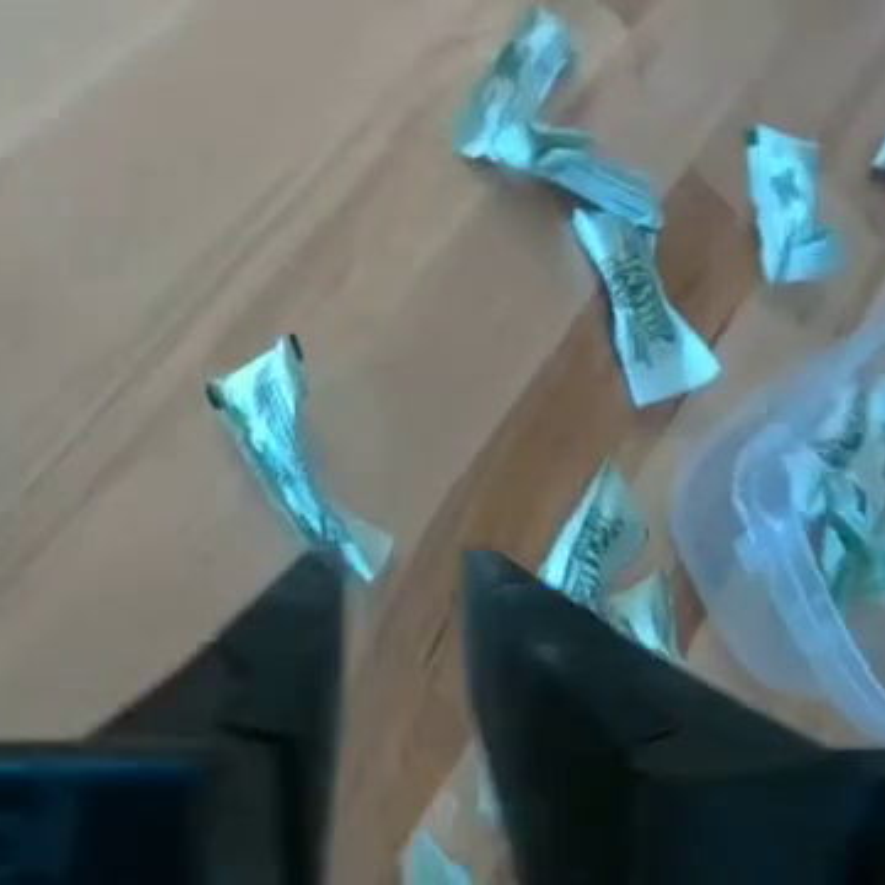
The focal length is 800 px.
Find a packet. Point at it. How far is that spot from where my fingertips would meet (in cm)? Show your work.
Where the fingertips would meet: pixel (413, 589), depth ~ 11.0 cm
Packet: pixel (664, 355), depth ~ 23.7 cm
Forward = object depth - fingertip depth = 23.7 - 11.0 = 12.7 cm
Right of the fingertips ~ 8.7 cm
Down from the fingertips ~ -4.7 cm
Total distance = sqrt(forward**2 + right**2 + down**2) = sqrt(12.7**2 + 8.7**2 + (-4.7)**2) = 16.1 cm
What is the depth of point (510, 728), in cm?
8.7
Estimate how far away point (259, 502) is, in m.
0.191
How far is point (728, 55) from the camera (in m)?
0.281
